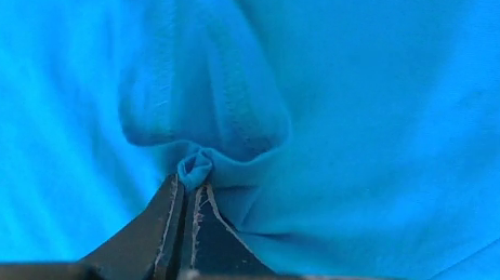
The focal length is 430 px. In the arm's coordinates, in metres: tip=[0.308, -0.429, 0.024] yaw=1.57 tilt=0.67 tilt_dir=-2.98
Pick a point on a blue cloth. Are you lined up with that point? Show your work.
Blue cloth: at (326, 45)
Spot straight below the gripper: (189, 186)
Gap right in the picture ~ 0.045 m
Gap up in the picture ~ 0.050 m
Picture right, in the arm's axes = (cos(yaw), sin(yaw)) = (cos(1.57), sin(1.57)) = (0.001, 1.000)
Picture up, in the arm's axes = (-sin(yaw), cos(yaw)) = (-1.000, 0.001)
Move = gap right * picture right + gap up * picture up = 0.045 * (0.001, 1.000) + 0.050 * (-1.000, 0.001) = (-0.050, 0.045) m
Goal = tip + move = (0.308, -0.429) + (-0.050, 0.045) = (0.258, -0.384) m
Length of the move = sqrt((-0.050)**2 + 0.045**2) = 0.067 m
Lined up (within 0.02 m)? 0.067 >= 0.02, so no
